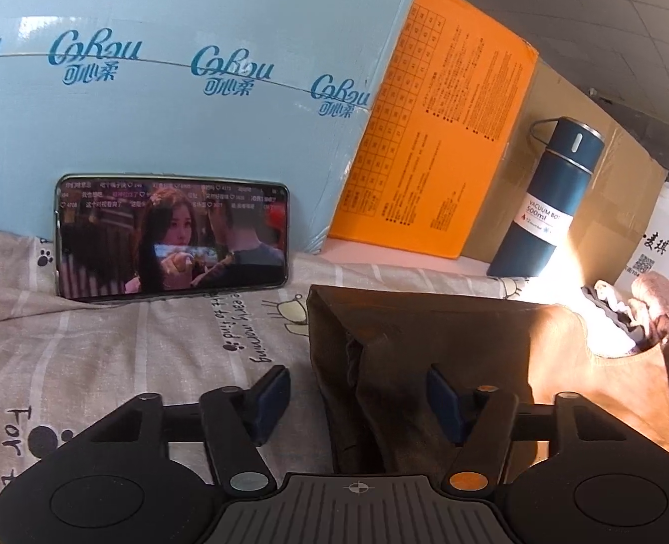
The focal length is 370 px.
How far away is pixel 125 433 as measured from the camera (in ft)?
0.265

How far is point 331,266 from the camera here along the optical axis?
0.294 metres

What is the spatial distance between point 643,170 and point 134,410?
2.425 feet

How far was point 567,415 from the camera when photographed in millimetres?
77

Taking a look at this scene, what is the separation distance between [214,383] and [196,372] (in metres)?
0.011

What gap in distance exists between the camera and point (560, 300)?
0.387 metres

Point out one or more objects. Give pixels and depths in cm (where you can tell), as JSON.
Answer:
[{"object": "printed bedsheet", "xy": [108, 362], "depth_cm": 14.7}, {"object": "brown garment", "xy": [459, 337]}]

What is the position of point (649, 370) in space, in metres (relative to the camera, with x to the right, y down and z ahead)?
(0.306, 0.095, 0.262)

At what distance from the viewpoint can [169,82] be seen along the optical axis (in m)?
0.186

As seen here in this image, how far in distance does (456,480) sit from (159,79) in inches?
9.13

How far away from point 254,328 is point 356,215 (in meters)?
0.217

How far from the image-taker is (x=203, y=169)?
23.0 cm

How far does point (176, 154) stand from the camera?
21.4cm

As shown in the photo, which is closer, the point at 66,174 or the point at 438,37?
the point at 66,174

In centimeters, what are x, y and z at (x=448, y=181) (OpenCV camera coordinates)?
(12.7, -10.3, 40.2)

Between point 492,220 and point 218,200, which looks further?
point 492,220

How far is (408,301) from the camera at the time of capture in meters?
0.180

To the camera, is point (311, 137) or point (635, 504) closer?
point (635, 504)
